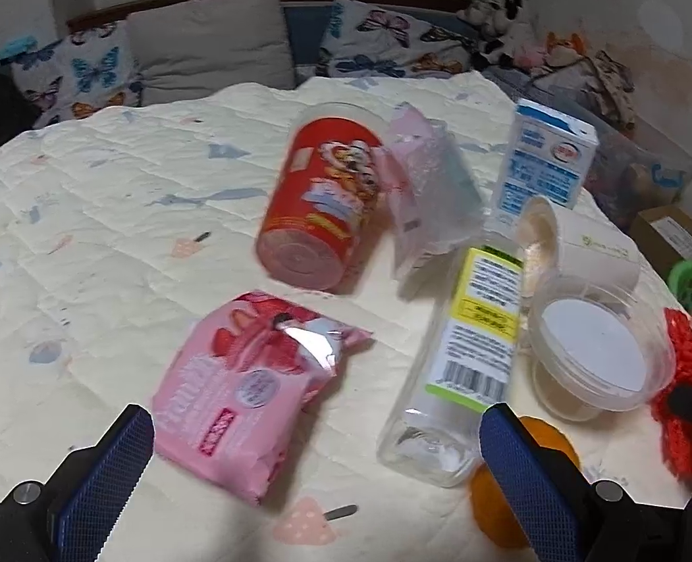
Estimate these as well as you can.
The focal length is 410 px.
Operator: Find the distance between point [336, 303] and the camera. In inches, please. Just the number.
Robot: 9.8
Operator: How far is point [160, 211] to point [297, 131]? In inches, please. Just the number.
Robot: 5.3
Operator: Tell me the distance from the camera to point [297, 131]. In inches, please. Just the number.
Robot: 11.1
Operator: Which of point [64, 497] or point [160, 211] is the shorter distance from the camera?
Robot: point [64, 497]
Operator: Does point [326, 6] lie farther from the camera than point [404, 124]?
Robot: yes
Operator: For this image, determine the depth of point [47, 112]. In inches, please. Just the number.
Robot: 46.1
Operator: how far is point [326, 6] from point [64, 497] in real life
In inches, please. Just the number.
Robot: 67.5
Operator: need distance point [47, 112] to point [336, 303]
In inches, please. Just the number.
Robot: 64.0
